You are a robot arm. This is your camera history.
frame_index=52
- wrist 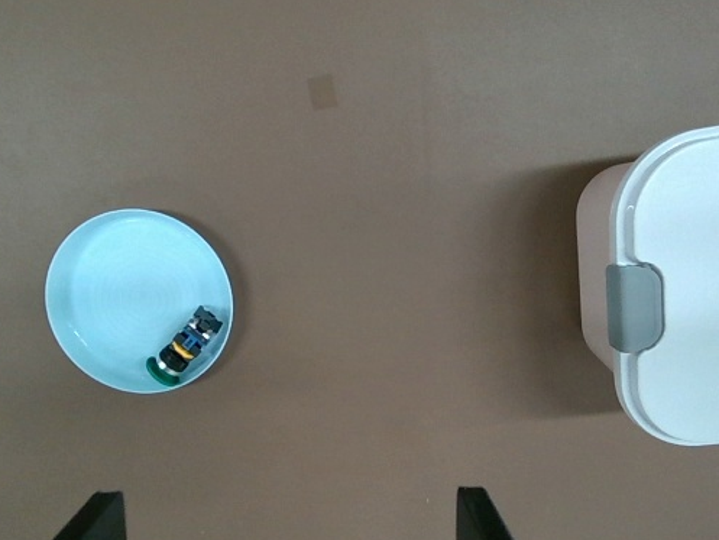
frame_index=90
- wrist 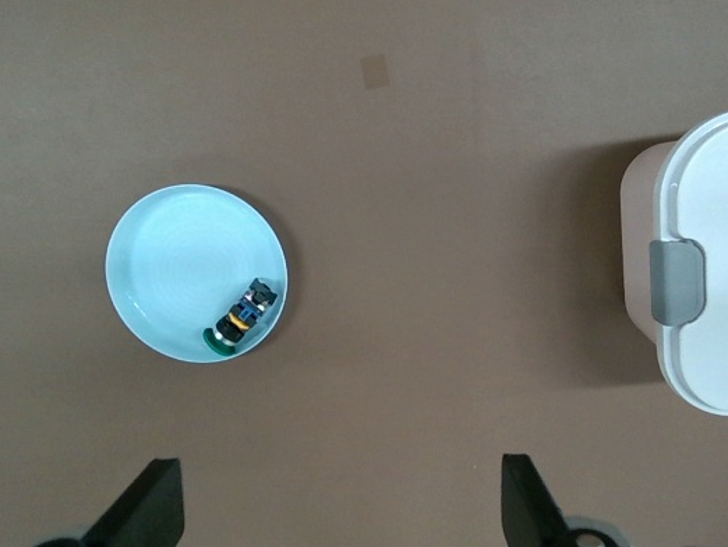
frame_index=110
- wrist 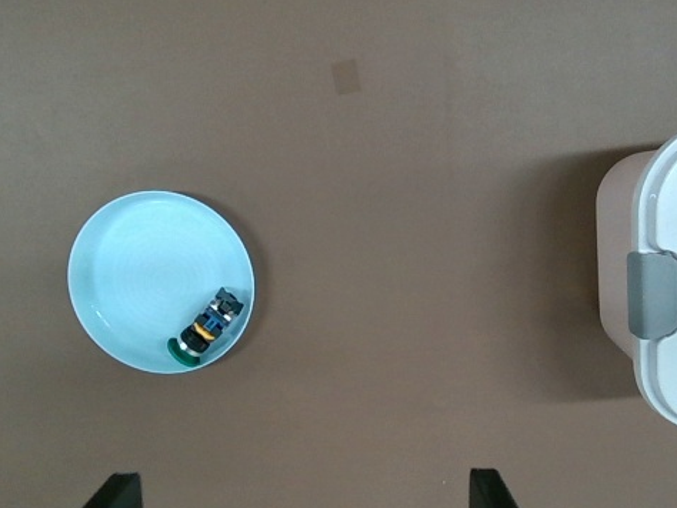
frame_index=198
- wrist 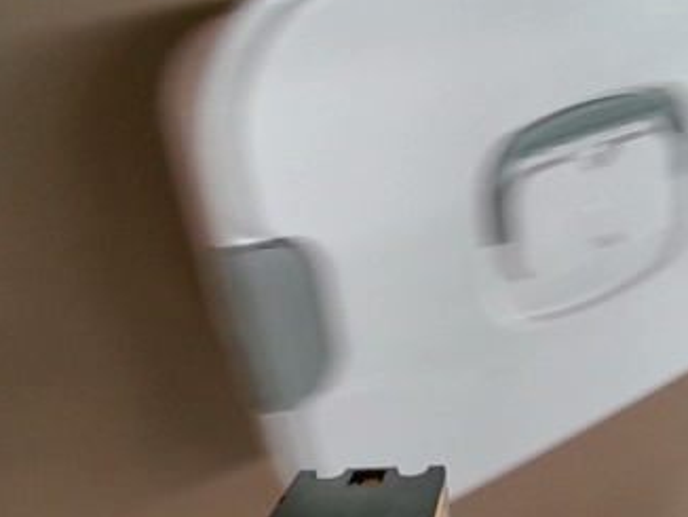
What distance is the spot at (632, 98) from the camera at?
13.8 inches.
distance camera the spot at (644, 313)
15.4 inches.
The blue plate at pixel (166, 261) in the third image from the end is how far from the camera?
22.4 inches.
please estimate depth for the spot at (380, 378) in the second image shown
23.1 inches.
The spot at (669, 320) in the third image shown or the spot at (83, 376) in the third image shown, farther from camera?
The spot at (83, 376) in the third image shown.
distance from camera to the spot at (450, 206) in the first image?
21.7 inches.
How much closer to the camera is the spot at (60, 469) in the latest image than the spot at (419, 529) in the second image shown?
7.0 inches.
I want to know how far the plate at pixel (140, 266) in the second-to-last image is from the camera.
22.2 inches.
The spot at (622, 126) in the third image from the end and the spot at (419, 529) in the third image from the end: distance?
19.3 inches.
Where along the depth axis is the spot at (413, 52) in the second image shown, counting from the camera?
20.3 inches.
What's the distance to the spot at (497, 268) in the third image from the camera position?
21.8 inches.
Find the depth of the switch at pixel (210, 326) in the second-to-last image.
21.0 inches.
